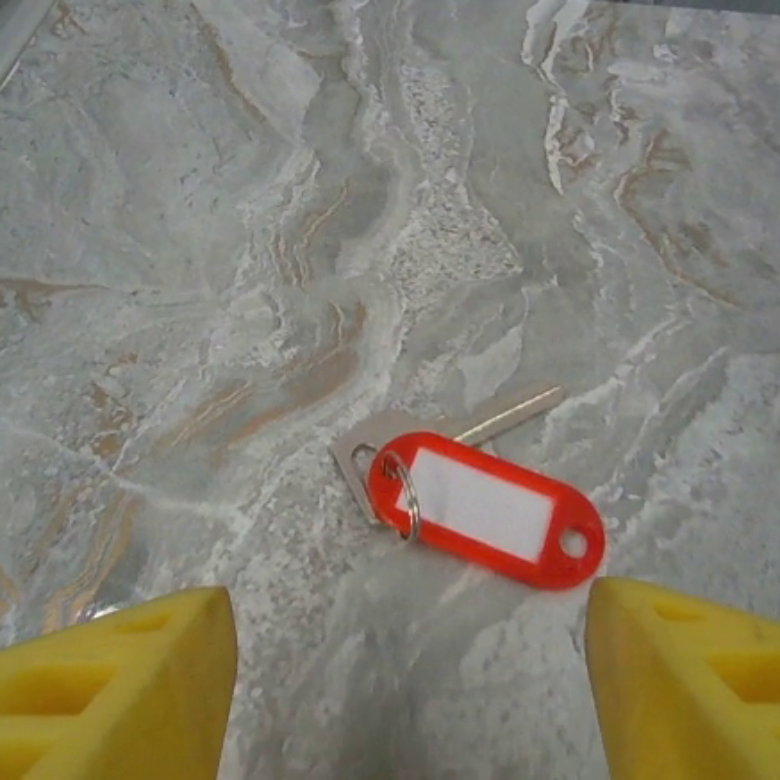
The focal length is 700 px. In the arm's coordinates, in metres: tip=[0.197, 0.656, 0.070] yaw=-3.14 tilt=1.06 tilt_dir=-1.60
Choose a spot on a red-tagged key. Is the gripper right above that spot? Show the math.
Red-tagged key: at (488, 509)
Spot straight below the gripper: (401, 675)
Gap right in the picture ≈ 0.018 m
Gap up in the picture ≈ 0.030 m
Picture right, in the arm's axes = (cos(yaw), sin(yaw)) = (cos(-3.14), sin(-3.14)) = (-1.000, -0.002)
Picture up, in the arm's axes = (-sin(yaw), cos(yaw)) = (0.002, -1.000)
Move = gap right * picture right + gap up * picture up = 0.018 * (-1.000, -0.002) + 0.030 * (0.002, -1.000) = (-0.018, -0.030) m
Goal = tip + move = (0.197, 0.656) + (-0.018, -0.030) = (0.179, 0.626) m
Length of the move = sqrt((-0.018)^2 + (-0.030)^2) = 0.035 m
Lined up (within 0.02 m)? 0.035 >= 0.02, so no
